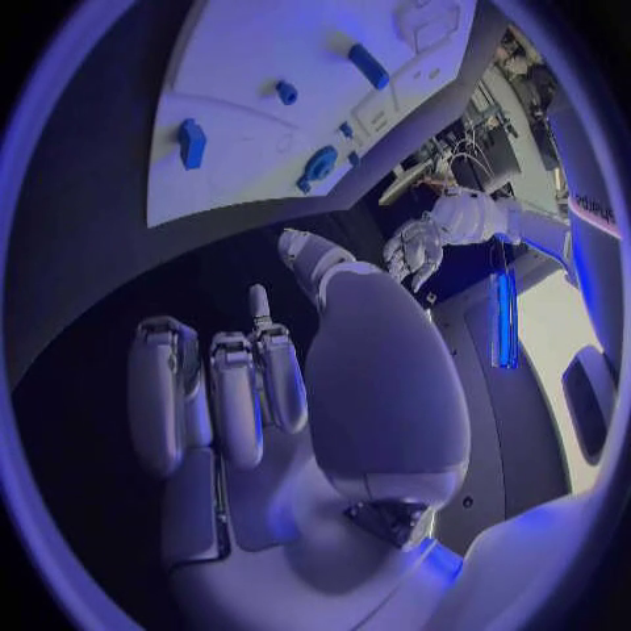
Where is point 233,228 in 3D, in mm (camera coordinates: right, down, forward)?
(-135, -123, 279)

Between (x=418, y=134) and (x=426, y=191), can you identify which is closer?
(x=418, y=134)

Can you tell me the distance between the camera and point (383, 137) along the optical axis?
0.300m

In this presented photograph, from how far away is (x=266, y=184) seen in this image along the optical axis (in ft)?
0.724

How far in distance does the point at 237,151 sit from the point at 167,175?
0.225 ft

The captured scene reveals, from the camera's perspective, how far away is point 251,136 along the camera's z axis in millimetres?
131

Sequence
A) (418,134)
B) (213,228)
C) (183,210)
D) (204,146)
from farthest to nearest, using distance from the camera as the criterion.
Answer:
(418,134) → (213,228) → (183,210) → (204,146)

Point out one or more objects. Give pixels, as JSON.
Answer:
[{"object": "board", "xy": [263, 54]}]

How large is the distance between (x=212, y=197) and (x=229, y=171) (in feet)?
0.107

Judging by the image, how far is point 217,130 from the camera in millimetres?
102

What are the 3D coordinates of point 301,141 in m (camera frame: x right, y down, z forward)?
(-0.012, -0.177, 0.184)

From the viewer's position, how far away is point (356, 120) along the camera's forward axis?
198 mm

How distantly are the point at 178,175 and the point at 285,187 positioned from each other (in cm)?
18.5

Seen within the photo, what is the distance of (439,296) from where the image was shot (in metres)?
2.568

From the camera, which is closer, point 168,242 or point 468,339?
point 168,242

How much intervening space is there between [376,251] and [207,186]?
7.692 ft

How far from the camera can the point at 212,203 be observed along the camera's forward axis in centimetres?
17.2

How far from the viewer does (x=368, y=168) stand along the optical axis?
1.459 ft
